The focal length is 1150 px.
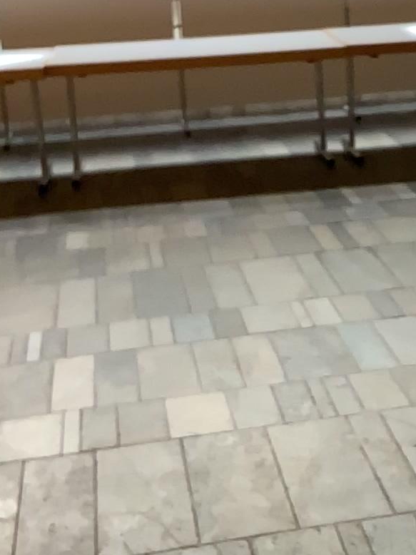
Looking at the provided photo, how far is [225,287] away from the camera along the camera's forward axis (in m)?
4.78

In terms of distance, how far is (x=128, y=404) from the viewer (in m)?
3.77

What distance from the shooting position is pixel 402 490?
10.2 feet

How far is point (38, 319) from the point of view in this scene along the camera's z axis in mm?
4593

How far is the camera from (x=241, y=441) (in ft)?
11.3

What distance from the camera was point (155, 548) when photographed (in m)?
2.93
